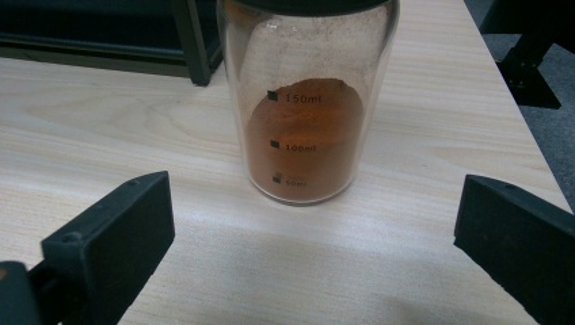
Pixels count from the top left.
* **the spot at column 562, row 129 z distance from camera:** 1.222 m
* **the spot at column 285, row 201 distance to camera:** 0.166 m
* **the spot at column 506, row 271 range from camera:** 0.077 m
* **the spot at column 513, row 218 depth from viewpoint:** 0.073 m
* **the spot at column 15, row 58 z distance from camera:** 0.275 m
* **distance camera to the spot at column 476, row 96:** 0.236 m
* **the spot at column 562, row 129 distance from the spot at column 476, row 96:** 1.403 m
